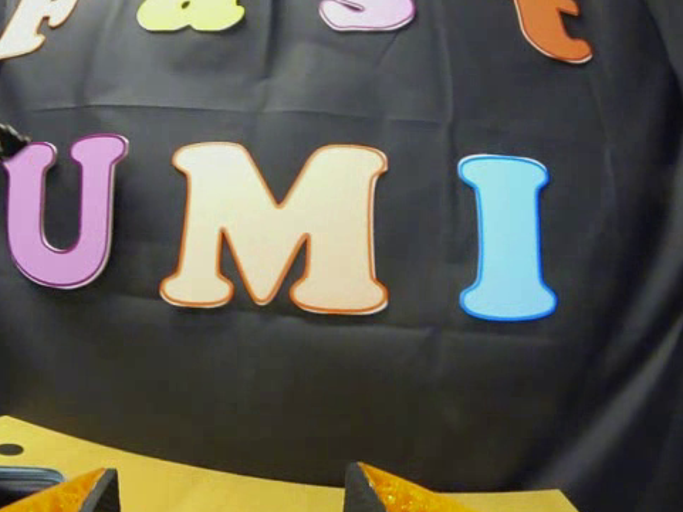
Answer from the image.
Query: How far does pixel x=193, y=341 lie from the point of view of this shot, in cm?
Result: 69.6 cm
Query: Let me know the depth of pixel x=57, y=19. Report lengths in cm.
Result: 86.0 cm
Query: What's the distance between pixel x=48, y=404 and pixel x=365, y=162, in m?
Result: 0.778 m
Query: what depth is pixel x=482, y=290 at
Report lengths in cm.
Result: 68.2 cm
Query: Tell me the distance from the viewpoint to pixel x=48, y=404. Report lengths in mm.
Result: 691 mm
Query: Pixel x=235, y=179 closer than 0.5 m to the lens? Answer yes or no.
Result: No
